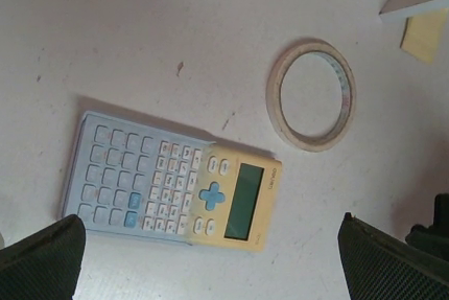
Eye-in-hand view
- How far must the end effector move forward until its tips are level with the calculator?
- 9.5 cm more.
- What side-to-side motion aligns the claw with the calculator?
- From here, 4.6 cm to the left.
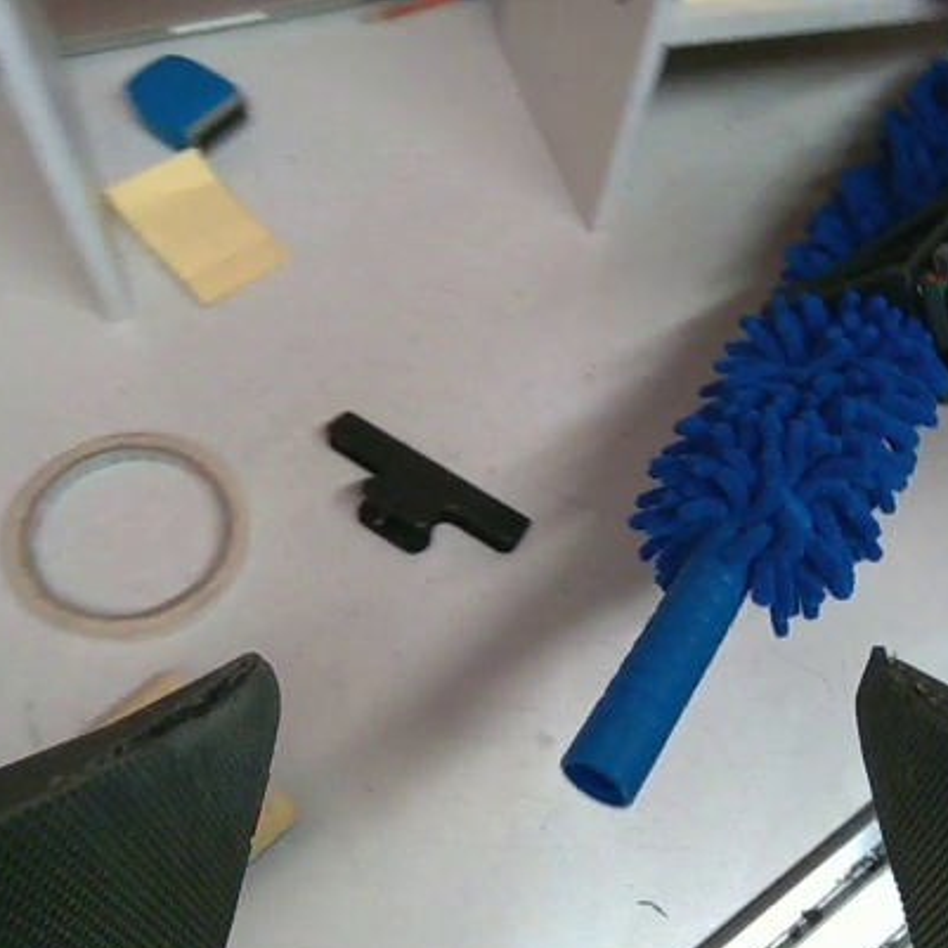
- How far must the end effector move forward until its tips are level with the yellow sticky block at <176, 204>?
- 34.2 cm more.
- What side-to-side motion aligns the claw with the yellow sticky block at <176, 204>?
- From here, 19.3 cm to the left.
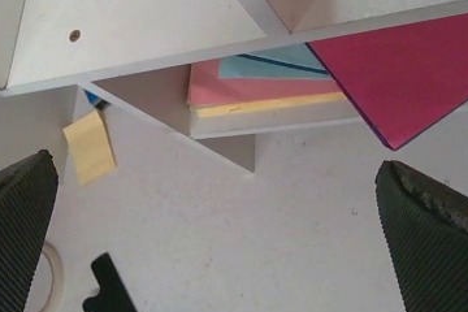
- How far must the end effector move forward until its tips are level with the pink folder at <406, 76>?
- 13.8 cm more.
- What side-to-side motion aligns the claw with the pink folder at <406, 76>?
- From here, 11.5 cm to the right.
